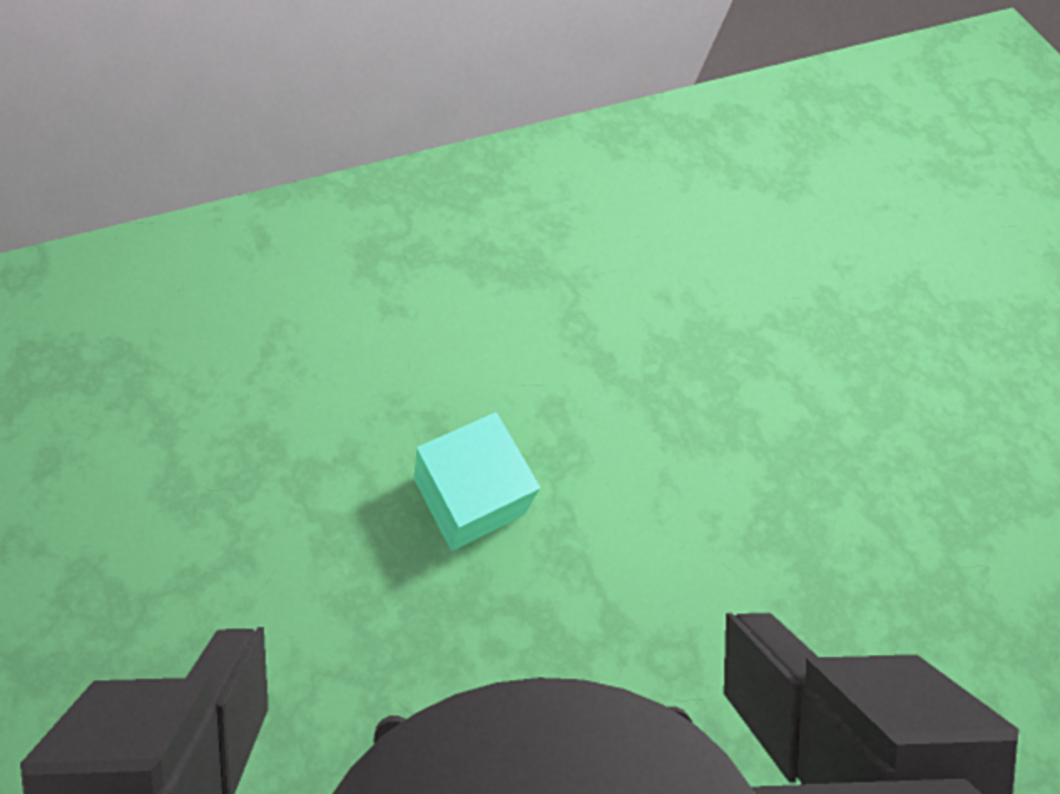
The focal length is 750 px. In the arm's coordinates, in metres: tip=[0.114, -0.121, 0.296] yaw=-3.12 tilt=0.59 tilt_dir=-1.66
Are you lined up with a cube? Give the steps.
Cube: at (473, 480)
Going straight down, the gripper lands at: (433, 718)
Offset right in the image ~ 0.018 m
Offset up in the image ~ 0.098 m
Image right, in the arm's axes = (cos(yaw), sin(yaw)) = (cos(-3.12), sin(-3.12)) = (-1.000, -0.022)
Image up, in the arm's axes = (-sin(yaw), cos(yaw)) = (0.022, -1.000)
Move = offset right * image right + offset up * image up = 0.018 * (-1.000, -0.022) + 0.098 * (0.022, -1.000) = (-0.016, -0.098) m
Target = tip + move = (0.114, -0.121) + (-0.016, -0.098) = (0.098, -0.219) m
Length of the move = sqrt((-0.016)**2 + (-0.098)**2) = 0.099 m
Lined up (within 0.02 m)? 0.099 >= 0.02, so no
